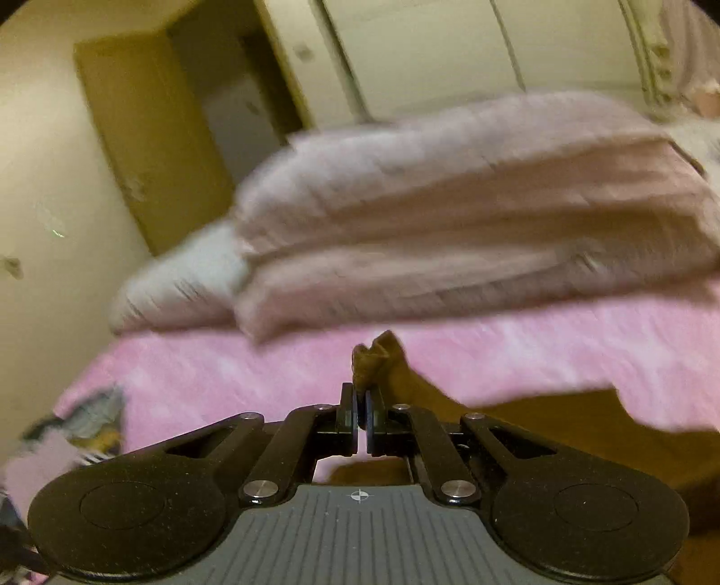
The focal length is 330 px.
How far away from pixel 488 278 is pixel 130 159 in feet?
6.745

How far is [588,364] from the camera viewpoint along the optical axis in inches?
12.59

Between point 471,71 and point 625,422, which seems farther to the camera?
point 471,71

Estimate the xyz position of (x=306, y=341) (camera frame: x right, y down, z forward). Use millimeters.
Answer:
(-83, 60, 575)

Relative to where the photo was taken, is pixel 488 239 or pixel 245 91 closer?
pixel 488 239

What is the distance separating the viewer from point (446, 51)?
1406mm

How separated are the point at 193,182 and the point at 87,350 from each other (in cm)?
129.5

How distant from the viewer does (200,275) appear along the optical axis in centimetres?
69.5

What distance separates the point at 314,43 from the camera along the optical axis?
61.08 inches

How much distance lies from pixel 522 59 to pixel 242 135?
223.1 centimetres

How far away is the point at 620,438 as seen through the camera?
0.224 metres

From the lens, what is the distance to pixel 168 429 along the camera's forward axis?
0.487 metres

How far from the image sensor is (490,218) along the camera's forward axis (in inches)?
15.74

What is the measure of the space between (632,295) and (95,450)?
92.3cm

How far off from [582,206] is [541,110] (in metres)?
0.170

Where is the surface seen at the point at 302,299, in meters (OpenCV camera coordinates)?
(-0.086, -0.013, 0.557)

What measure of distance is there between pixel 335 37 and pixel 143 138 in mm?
1349

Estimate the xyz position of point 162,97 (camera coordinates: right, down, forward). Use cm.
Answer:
(-129.8, -142.4, 164.2)

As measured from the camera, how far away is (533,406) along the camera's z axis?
11.89 inches

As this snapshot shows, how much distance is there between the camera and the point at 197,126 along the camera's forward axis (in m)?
1.964

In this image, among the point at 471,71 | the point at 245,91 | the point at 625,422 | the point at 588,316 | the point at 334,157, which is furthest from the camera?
the point at 245,91

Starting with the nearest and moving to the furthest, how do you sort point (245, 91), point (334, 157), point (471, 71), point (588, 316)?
point (588, 316) → point (334, 157) → point (471, 71) → point (245, 91)

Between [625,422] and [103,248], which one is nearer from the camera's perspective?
[625,422]
